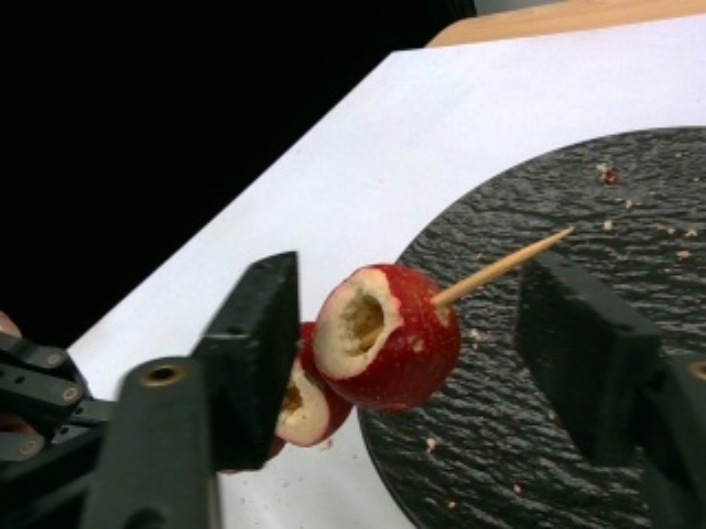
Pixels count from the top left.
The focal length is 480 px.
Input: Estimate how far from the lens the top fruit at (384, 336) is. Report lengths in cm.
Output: 9.0 cm.
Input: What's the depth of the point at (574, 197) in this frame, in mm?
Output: 231 mm.
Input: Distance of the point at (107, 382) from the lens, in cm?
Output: 40.6 cm.
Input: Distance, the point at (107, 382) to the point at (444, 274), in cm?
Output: 31.3 cm.
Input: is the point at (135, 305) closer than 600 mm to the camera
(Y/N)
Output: Y.
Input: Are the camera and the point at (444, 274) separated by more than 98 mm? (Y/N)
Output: Y.
